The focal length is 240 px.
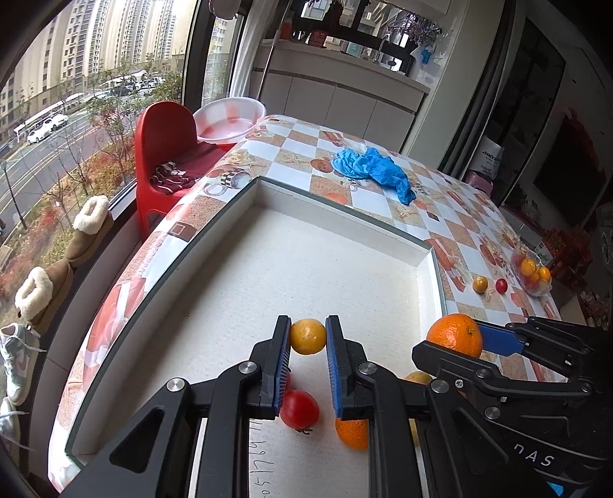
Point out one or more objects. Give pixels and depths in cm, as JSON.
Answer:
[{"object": "red chair", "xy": [161, 153], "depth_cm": 65.5}, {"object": "white tray", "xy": [330, 226], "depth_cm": 25.7}, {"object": "small yellow-orange fruit", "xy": [307, 336], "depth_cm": 11.1}, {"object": "white basin", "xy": [230, 119], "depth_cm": 109.3}]

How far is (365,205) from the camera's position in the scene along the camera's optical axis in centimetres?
32.9

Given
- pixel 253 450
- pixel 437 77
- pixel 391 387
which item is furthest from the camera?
pixel 437 77

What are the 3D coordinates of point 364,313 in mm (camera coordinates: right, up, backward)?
(48, -44, -196)

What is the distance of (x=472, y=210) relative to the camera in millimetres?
489

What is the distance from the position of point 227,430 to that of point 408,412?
5.8 centimetres

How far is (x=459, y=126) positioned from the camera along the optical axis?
3.872 feet

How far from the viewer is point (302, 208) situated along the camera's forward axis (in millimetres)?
252

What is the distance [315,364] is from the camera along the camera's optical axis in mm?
154

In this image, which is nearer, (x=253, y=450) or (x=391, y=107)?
(x=253, y=450)

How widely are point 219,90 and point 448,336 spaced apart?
1794 millimetres

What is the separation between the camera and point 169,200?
0.635 meters

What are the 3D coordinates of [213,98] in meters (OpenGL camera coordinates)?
(-0.610, 1.040, -1.151)

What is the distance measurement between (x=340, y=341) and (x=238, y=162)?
30.0cm

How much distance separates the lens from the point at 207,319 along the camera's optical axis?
0.155m

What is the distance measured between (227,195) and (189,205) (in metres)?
0.047

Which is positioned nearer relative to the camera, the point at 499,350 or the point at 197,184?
the point at 499,350

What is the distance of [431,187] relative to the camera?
489mm
